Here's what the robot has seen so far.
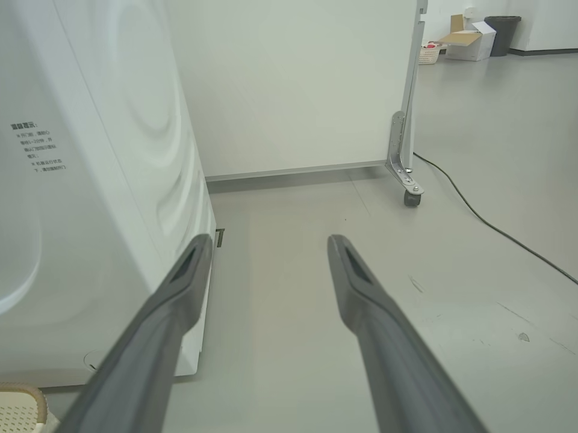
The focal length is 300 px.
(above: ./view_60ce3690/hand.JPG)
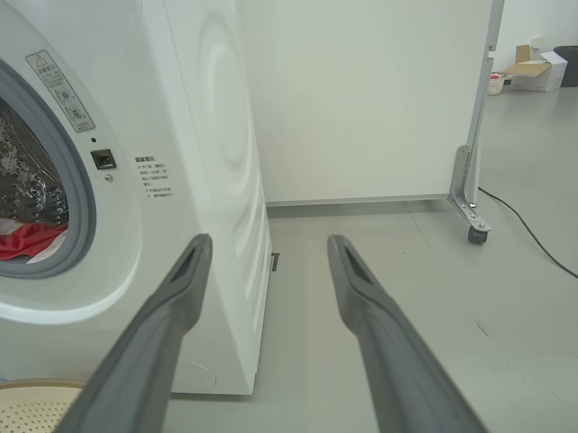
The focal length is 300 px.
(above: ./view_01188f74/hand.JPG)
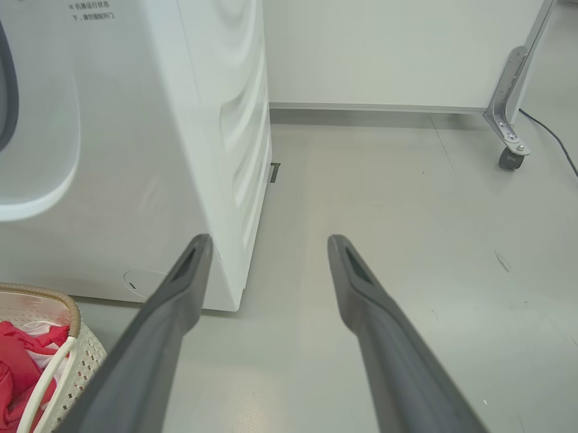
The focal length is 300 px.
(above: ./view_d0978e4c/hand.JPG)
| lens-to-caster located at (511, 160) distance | 79.5 centimeters |
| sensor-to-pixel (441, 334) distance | 50.2 centimeters |
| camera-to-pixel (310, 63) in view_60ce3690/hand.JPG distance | 86.0 centimeters |
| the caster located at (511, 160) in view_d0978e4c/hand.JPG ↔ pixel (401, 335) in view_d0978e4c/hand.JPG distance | 90.6 centimeters |
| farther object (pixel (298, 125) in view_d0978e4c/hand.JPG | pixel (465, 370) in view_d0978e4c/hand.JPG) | pixel (298, 125) in view_d0978e4c/hand.JPG |
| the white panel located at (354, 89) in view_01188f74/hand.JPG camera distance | 88.8 centimeters |
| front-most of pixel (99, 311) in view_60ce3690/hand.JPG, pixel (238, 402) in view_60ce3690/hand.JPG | pixel (99, 311) in view_60ce3690/hand.JPG |
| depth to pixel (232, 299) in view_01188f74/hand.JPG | 43.7 centimeters |
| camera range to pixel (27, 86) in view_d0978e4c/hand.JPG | 24.0 centimeters |
